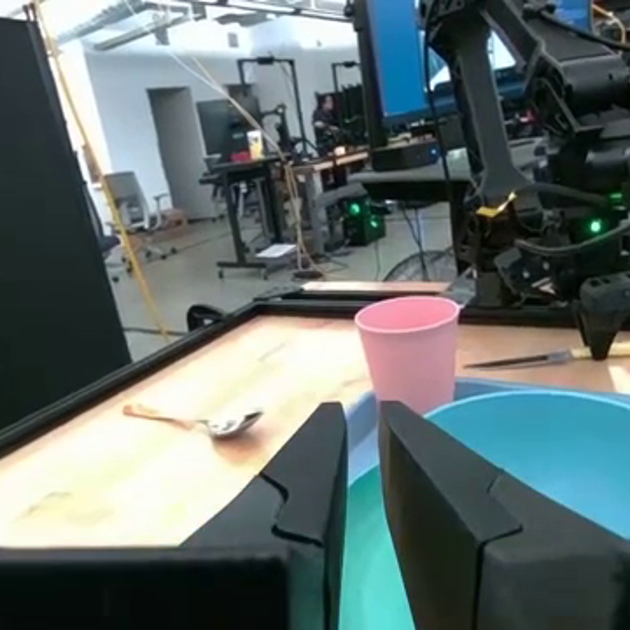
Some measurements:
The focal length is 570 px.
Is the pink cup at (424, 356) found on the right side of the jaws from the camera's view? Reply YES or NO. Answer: YES
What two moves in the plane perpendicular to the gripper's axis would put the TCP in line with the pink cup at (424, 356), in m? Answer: It's 0.082 meters right and 0.118 meters down.
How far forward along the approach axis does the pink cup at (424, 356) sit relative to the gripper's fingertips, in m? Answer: About 0.302 meters along the axis.
